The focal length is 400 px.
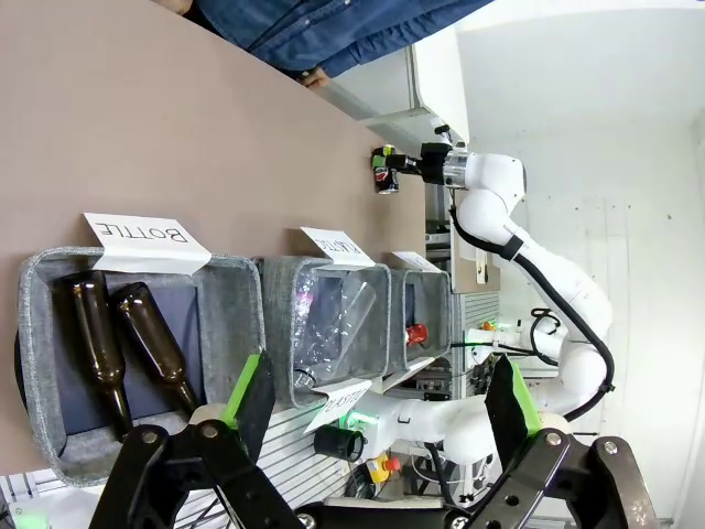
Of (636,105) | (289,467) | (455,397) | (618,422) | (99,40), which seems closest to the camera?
(99,40)

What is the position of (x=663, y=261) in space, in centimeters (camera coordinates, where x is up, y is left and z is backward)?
(7.3, -259.9, -263.6)

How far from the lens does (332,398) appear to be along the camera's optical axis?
62.0cm

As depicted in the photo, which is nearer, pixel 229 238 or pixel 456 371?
pixel 229 238

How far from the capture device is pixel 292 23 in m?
0.667

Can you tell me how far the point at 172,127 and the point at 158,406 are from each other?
367 millimetres

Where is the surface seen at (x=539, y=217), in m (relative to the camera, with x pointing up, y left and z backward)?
(0.465, -1.636, -3.244)

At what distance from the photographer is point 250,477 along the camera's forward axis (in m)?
0.084

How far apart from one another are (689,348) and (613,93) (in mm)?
2200

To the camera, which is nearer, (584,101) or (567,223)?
(584,101)

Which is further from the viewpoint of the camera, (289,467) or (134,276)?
(289,467)

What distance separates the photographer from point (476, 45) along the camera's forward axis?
7.818ft

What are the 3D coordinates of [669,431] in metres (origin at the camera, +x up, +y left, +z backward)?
(-1.406, -2.760, -2.495)

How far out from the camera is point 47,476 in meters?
0.308

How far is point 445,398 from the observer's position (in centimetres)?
201.5

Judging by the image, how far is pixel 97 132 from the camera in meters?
0.387

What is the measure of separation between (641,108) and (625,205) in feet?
2.828

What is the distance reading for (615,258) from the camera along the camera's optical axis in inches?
113.33

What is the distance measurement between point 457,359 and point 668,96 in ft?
8.967

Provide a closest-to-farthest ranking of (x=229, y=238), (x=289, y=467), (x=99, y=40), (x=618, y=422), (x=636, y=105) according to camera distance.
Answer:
(x=99, y=40), (x=229, y=238), (x=289, y=467), (x=636, y=105), (x=618, y=422)

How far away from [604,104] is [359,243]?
3003 mm

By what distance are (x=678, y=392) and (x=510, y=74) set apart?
117.33 inches

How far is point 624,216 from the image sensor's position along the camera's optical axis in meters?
2.836
